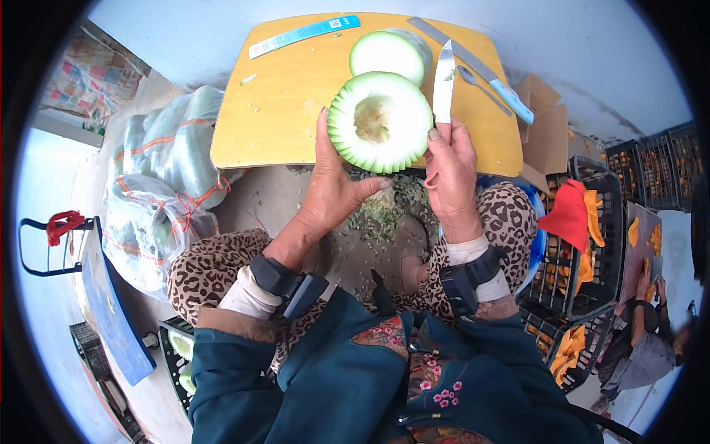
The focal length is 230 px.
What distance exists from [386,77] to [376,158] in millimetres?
99

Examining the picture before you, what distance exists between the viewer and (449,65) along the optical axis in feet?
0.704

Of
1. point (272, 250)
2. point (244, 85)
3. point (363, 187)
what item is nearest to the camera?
point (272, 250)

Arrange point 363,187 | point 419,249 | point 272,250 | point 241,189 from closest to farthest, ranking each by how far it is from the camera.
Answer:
point 272,250
point 363,187
point 419,249
point 241,189

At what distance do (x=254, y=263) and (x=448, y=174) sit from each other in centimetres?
24.2

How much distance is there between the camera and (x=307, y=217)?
10.15 inches

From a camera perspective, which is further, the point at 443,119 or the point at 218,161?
the point at 218,161

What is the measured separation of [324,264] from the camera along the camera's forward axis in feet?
2.070

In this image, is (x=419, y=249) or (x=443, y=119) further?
(x=419, y=249)

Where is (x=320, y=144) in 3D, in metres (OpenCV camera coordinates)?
(-0.050, -0.098, 0.250)

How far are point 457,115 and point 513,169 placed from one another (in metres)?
0.145

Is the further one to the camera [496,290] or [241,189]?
[241,189]

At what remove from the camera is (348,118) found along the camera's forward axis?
23.4 cm

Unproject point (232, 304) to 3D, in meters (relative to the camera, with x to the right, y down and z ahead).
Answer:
(-0.150, 0.087, 0.220)

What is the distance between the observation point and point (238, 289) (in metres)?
0.227

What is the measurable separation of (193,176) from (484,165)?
2.075ft

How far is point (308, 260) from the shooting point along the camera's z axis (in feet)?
1.778

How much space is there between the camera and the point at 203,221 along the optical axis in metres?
0.542

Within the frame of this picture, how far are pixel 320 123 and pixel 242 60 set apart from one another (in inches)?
13.09

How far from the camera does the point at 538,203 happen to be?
522 millimetres

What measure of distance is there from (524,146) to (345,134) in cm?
61.1

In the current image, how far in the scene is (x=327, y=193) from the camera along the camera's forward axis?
0.255 meters

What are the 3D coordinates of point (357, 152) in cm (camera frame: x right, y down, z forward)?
(-0.7, -8.7, 24.9)
